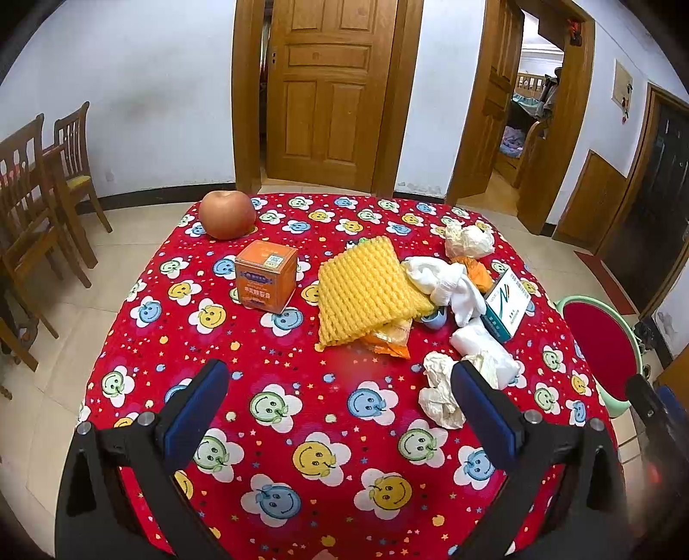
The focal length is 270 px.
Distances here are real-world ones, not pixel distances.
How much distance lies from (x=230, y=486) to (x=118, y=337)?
0.180 meters

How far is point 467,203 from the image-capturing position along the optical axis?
1.891 m

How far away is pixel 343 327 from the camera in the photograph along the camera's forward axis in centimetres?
20.7

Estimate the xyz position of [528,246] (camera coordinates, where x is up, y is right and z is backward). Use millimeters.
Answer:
(280, 1348, -1544)

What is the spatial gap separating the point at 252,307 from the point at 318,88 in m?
1.665

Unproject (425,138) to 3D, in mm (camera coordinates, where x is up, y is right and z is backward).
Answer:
(839, 484, -1296)

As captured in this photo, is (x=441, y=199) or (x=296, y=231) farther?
(x=441, y=199)

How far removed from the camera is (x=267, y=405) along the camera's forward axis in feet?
0.581

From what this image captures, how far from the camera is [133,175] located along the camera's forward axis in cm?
132.9

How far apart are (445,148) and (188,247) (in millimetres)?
1517

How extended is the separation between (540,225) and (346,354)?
2.232 meters

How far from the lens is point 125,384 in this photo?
160 mm

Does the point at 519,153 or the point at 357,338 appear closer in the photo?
the point at 357,338

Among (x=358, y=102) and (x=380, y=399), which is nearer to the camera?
(x=380, y=399)

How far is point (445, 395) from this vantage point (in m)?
0.160

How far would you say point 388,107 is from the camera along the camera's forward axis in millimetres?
1257

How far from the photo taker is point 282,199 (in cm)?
41.1

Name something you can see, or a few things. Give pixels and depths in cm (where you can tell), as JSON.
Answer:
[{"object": "yellow foam net", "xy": [366, 292]}, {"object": "orange box", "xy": [266, 275], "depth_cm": 21.1}, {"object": "white rag", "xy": [448, 284], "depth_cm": 21.9}, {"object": "white wrapper", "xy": [478, 345], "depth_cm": 20.8}, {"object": "crumpled tissue", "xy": [439, 396], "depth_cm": 16.2}, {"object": "orange packet", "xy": [388, 340], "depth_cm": 20.5}]
